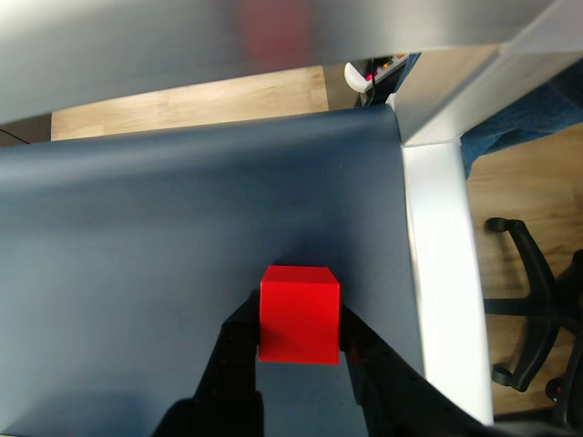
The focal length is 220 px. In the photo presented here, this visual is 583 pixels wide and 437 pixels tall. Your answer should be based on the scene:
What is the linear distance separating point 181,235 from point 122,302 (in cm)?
6.0

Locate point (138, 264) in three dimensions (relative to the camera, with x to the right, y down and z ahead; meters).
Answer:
(-0.097, 0.030, 0.147)

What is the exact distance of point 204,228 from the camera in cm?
14.6

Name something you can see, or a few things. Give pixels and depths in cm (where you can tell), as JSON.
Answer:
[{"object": "red cube", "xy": [299, 315]}, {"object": "dark blue counter", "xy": [163, 246], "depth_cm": 14.7}, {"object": "white frame strip", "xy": [439, 273]}]

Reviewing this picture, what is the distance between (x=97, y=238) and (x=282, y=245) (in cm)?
12.3

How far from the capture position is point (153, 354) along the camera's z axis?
148 millimetres

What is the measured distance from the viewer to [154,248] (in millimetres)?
147

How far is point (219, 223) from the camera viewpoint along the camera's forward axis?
0.15 m

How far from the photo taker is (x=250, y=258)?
146 mm

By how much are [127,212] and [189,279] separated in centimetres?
6.0

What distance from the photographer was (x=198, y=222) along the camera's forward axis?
0.480 feet

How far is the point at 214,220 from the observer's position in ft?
0.48

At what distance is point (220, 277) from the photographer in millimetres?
147

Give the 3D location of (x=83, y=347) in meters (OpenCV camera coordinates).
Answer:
(-0.135, 0.087, 0.149)

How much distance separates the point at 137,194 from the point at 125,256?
0.136 ft
